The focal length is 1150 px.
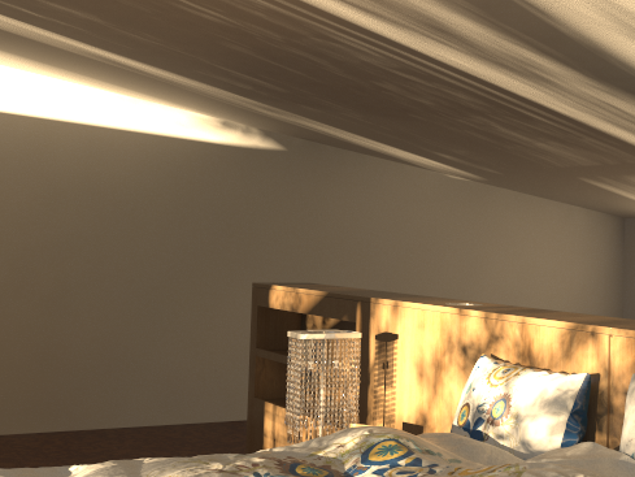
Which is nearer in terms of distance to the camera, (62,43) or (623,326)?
(623,326)

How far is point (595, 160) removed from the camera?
6607mm

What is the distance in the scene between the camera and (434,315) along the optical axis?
4153 millimetres

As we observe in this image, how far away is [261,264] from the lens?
777 centimetres

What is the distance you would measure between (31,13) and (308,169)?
2.76m

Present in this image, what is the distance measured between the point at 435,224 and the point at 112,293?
2329 millimetres

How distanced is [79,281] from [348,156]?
1968mm

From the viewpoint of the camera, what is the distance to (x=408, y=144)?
7.30 metres

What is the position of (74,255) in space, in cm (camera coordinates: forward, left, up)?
(730, 146, -9)

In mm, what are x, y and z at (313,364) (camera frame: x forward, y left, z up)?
(4206, 10, -451)

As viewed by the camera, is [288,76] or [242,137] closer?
[288,76]

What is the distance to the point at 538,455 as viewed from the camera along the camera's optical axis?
9.53 ft

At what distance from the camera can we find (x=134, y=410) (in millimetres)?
7456

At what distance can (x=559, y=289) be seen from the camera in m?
8.73

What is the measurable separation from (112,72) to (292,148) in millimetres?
1586

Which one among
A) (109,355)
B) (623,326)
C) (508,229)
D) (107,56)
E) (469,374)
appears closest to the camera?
(623,326)

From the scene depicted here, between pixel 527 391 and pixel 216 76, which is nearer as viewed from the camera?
pixel 527 391

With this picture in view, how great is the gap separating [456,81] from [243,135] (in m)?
2.73

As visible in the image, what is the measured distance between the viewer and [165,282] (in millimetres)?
7522

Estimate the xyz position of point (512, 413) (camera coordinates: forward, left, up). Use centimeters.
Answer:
(331, -56, -51)

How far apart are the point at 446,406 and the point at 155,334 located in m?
3.73

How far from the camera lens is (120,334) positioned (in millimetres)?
7415

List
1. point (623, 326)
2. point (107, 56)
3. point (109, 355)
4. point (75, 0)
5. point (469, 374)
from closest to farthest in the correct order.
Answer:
point (623, 326)
point (469, 374)
point (75, 0)
point (107, 56)
point (109, 355)
